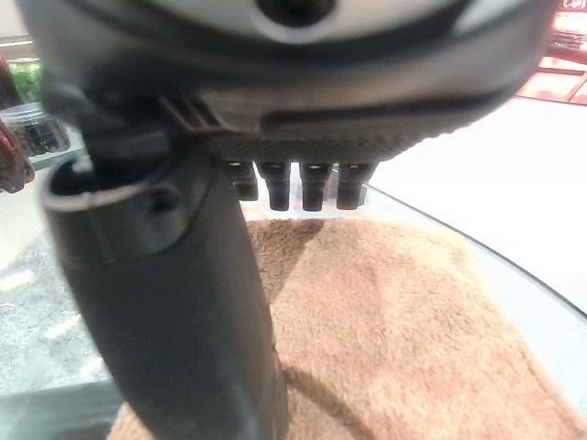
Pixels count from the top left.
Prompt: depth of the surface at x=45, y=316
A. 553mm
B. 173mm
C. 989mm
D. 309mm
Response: B.

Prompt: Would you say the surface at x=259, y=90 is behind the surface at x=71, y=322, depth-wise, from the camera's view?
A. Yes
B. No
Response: B.

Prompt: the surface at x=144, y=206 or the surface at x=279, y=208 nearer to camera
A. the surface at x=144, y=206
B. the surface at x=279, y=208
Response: A.

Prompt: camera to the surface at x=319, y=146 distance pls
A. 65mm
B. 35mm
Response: A.

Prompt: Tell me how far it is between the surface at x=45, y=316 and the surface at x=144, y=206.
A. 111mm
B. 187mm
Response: B.

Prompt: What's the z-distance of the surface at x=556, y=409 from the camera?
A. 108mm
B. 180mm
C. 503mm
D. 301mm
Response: A.

